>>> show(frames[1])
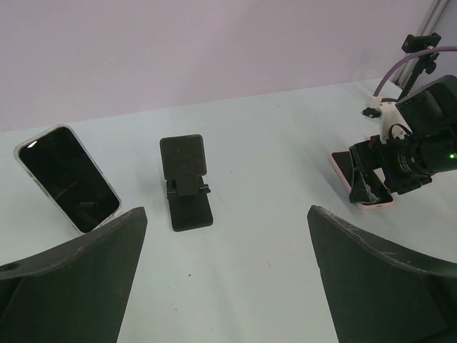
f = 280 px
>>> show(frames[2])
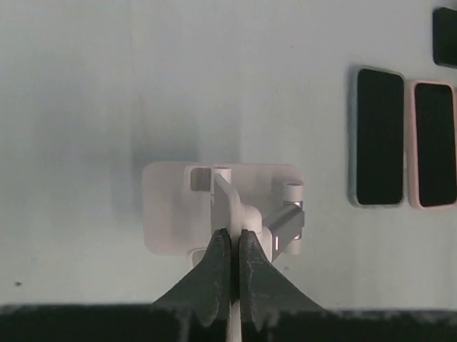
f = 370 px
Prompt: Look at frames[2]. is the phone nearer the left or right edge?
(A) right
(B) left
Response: A

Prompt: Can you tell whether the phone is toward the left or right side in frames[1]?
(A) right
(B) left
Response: B

